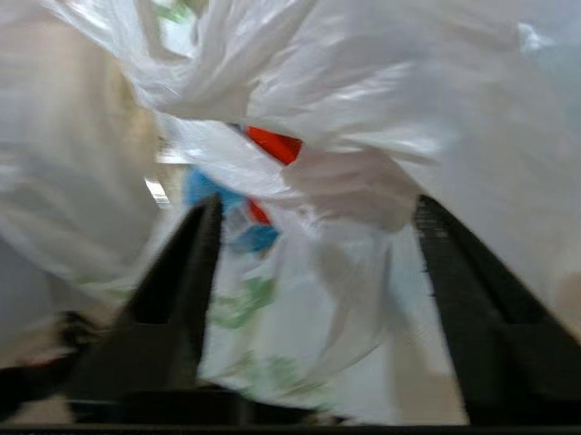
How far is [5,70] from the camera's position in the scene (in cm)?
25.7

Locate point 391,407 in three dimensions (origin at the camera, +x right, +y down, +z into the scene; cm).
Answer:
(5.8, 10.8, 22.2)

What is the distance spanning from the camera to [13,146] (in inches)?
10.27

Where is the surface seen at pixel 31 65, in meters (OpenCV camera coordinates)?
(-0.174, -0.102, 0.262)

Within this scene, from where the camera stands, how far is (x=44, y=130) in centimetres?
26.9

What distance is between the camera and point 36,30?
25.6cm

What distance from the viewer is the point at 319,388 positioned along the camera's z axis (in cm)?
24.1

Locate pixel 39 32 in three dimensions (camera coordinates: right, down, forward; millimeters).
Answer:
(-166, -123, 257)

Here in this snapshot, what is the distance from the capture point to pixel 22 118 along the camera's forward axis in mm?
262

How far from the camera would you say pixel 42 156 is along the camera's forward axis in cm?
27.1

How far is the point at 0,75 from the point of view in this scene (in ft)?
0.838

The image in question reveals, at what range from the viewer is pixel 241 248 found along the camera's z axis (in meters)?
0.246
